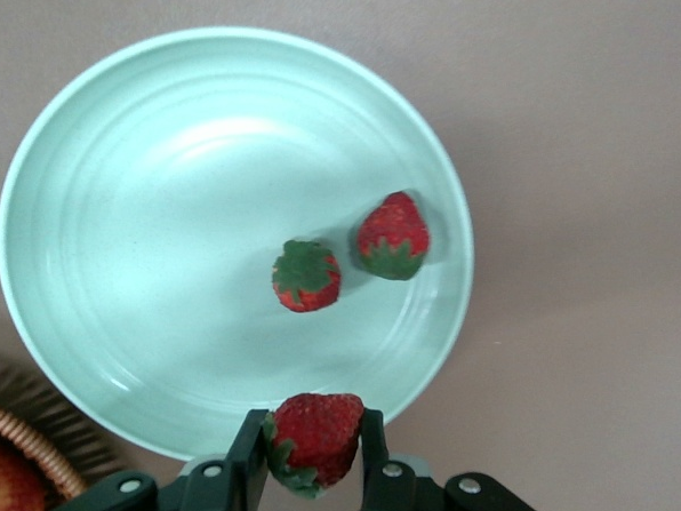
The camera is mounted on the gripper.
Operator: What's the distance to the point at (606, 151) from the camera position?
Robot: ~21.4 centimetres.
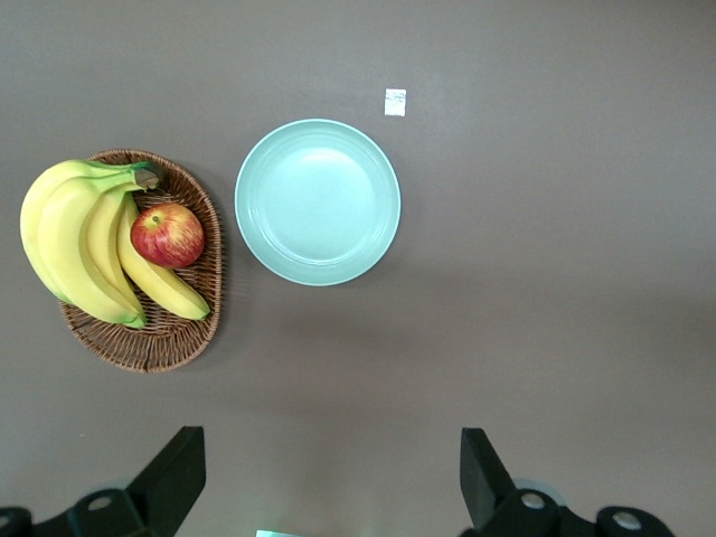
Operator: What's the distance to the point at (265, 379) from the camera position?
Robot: ~59.8 centimetres.
